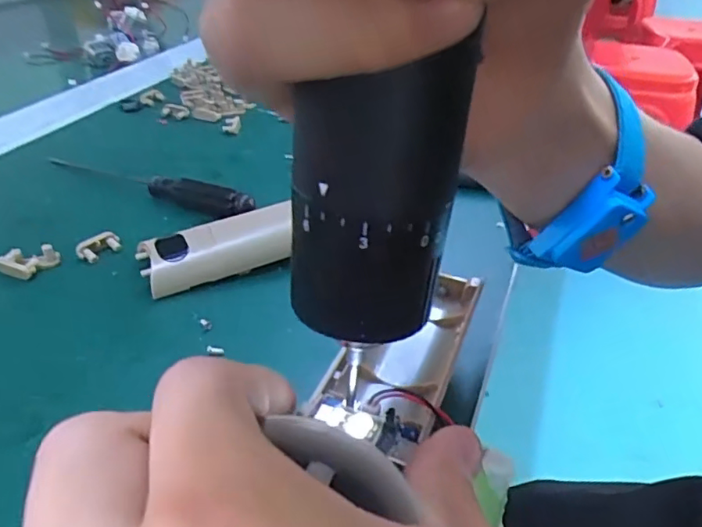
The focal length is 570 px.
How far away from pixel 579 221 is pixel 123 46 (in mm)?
421

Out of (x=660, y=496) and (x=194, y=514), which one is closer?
(x=194, y=514)

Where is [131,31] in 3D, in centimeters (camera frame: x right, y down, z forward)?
(-19.4, -20.5, 51.0)

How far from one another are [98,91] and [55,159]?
121 millimetres

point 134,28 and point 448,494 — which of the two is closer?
point 448,494

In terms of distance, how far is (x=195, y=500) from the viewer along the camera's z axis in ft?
0.242

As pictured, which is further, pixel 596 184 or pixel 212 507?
pixel 596 184

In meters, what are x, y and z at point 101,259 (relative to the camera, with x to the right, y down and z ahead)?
(-0.113, -0.002, 0.259)

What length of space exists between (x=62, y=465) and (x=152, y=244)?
0.163m

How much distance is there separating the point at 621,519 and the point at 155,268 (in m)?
0.261

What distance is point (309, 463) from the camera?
0.125 metres

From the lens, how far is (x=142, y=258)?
25.0cm

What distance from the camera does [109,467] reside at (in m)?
0.097

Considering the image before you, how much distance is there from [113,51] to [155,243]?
31.4 centimetres

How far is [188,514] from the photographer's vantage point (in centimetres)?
7.2

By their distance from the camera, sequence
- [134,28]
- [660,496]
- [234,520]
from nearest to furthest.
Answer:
[234,520]
[660,496]
[134,28]

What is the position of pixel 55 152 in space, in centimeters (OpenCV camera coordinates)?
(-17.6, -6.6, 34.3)

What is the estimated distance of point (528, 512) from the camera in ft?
0.991

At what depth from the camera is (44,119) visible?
388mm

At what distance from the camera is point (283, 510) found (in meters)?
0.074

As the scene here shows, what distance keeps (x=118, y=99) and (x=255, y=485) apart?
394 millimetres

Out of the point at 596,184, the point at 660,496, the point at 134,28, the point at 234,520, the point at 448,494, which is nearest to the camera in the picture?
the point at 234,520

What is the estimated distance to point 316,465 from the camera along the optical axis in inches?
4.90
